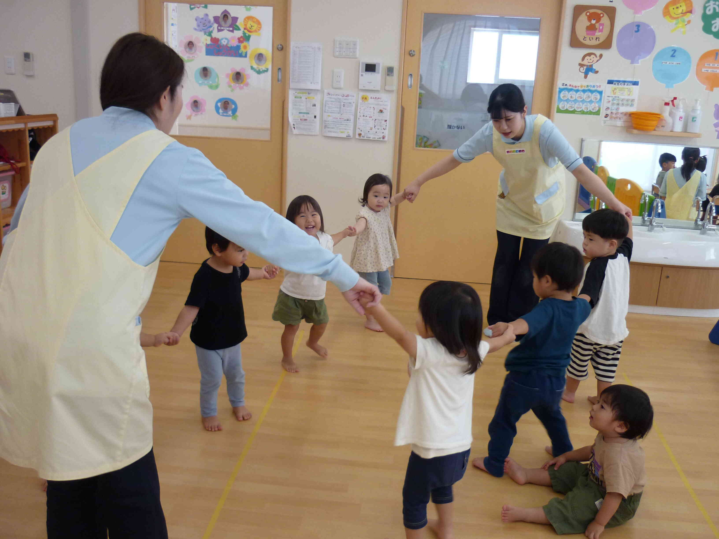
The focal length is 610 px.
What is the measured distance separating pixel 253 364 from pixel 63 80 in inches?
113

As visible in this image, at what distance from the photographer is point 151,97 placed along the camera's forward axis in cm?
120

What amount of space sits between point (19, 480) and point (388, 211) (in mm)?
2243

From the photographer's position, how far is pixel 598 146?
165 inches

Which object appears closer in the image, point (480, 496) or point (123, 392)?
point (123, 392)

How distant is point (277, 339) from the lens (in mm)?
3312

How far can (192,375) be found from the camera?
2.85 meters

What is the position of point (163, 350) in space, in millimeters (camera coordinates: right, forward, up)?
(-994, 3088, -412)

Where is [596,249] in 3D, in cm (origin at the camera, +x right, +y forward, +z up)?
(91, 233, 8)

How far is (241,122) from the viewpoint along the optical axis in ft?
15.0

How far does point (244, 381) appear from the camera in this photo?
8.25 ft

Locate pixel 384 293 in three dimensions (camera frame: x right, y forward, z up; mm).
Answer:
(151, 3693, -147)

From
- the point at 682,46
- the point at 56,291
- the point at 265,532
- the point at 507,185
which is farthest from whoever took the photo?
the point at 682,46

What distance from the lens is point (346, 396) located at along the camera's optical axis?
2.70 metres

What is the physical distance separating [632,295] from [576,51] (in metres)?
1.66

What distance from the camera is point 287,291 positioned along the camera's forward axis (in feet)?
9.41

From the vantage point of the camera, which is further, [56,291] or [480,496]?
[480,496]

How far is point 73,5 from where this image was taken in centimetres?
432

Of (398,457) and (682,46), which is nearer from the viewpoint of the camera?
(398,457)

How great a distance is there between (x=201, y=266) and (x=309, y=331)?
4.38 feet

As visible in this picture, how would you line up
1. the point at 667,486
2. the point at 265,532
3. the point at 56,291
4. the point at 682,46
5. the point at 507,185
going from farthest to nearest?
the point at 682,46 → the point at 507,185 → the point at 667,486 → the point at 265,532 → the point at 56,291

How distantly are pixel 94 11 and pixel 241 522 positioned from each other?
12.9 ft

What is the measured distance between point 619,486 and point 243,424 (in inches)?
54.8
